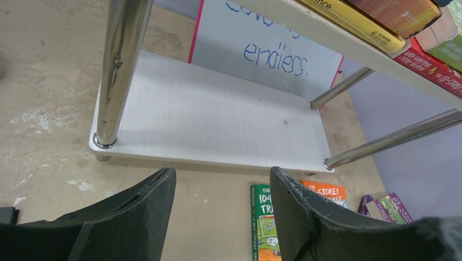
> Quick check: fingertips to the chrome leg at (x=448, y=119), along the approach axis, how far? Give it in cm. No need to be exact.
17 centimeters along the approach axis.
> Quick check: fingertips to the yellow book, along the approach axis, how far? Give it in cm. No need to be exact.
8 centimeters along the approach axis.
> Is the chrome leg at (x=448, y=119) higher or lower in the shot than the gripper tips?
The chrome leg at (x=448, y=119) is higher in the shot.
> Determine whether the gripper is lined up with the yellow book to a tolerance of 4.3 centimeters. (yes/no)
no
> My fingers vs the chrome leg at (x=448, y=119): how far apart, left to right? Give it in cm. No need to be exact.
I'd say 33 centimeters to the right.
